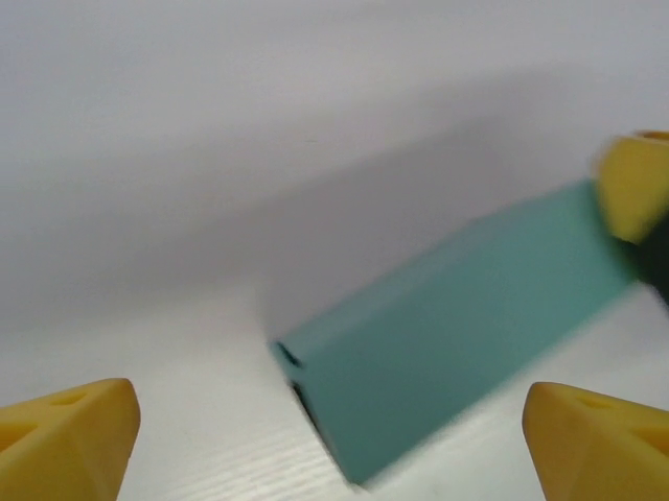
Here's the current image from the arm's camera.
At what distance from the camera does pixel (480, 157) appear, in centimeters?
Around 25.7 cm.
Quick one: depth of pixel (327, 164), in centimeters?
That's 23.4 cm.
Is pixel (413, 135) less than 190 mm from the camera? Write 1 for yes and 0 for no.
0
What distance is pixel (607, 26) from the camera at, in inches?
11.4 in.
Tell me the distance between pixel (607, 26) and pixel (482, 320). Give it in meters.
Roughly 0.284 m in a straight line.
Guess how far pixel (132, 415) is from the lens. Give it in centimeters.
It's roughly 9.2 cm from the lens.
